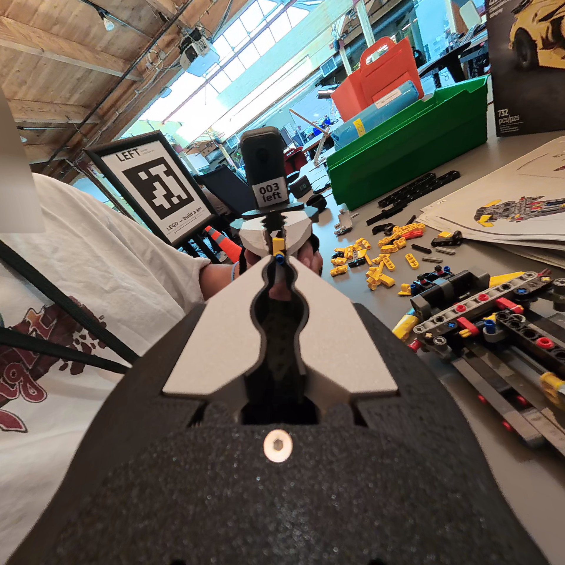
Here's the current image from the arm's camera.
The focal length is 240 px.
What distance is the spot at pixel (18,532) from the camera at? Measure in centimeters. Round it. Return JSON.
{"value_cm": 15}
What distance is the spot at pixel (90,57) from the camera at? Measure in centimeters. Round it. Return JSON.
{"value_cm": 335}
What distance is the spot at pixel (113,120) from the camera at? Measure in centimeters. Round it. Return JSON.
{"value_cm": 448}
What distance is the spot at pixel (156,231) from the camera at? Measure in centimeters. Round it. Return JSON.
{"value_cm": 68}
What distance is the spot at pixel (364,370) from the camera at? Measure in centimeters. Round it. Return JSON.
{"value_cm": 7}
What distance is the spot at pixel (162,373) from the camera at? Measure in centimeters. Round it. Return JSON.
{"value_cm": 7}
